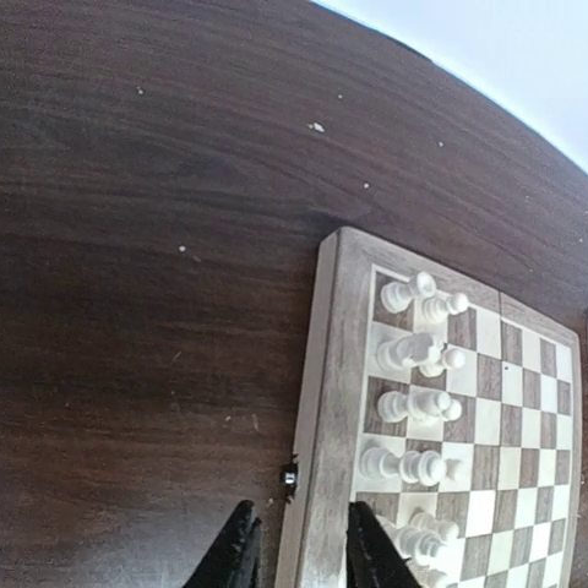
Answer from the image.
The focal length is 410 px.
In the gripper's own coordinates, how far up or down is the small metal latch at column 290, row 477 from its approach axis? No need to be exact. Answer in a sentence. The up/down move of the end effector in its own frame that lines it up with the small metal latch at column 290, row 477 is 7 cm down.
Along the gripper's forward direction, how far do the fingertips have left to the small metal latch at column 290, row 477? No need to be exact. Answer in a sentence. Depth-wise, along the approach, the small metal latch at column 290, row 477 lies in front of the fingers by 8 cm.
